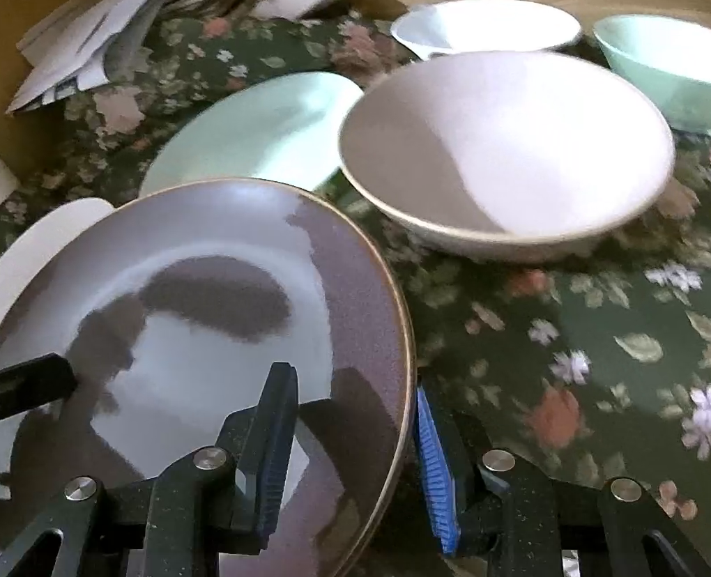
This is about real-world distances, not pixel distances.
Operator: How much is the distance from pixel (x=298, y=545) to pixel (x=521, y=60)? Roughly is fine.
Robot: 0.26 m.
Operator: Pixel (x=484, y=244) — depth? Roughly is fine.
Robot: 0.14 m.
Operator: Give the 3D distance separating pixel (x=484, y=244) and pixel (x=249, y=165). Roughly is fine.
Robot: 0.21 m.
